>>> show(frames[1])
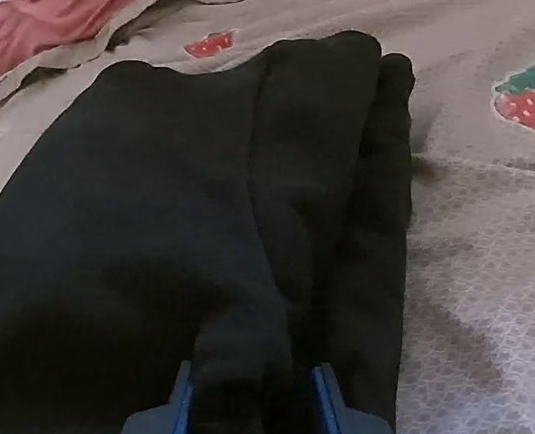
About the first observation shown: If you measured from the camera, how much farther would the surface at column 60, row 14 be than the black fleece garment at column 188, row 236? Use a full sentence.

The front-to-back separation from the black fleece garment at column 188, row 236 back to the surface at column 60, row 14 is 17 in.

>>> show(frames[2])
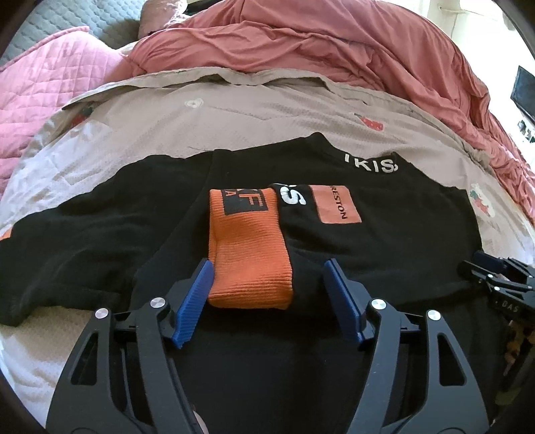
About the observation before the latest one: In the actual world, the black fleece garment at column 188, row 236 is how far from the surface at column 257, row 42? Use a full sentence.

distance from the black fleece garment at column 188, row 236 to the surface at column 257, row 42 is roughly 10 in

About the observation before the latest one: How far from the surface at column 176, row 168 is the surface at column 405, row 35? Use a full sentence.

The actual distance between the surface at column 405, row 35 and the surface at column 176, row 168 is close to 8 in.

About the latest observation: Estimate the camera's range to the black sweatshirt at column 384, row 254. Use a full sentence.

From the lens, the black sweatshirt at column 384, row 254 is about 6 in away.

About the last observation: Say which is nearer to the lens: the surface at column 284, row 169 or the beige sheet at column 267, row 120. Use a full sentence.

Looking at the surface at column 284, row 169 and the beige sheet at column 267, row 120, the camera sits closer to the surface at column 284, row 169.

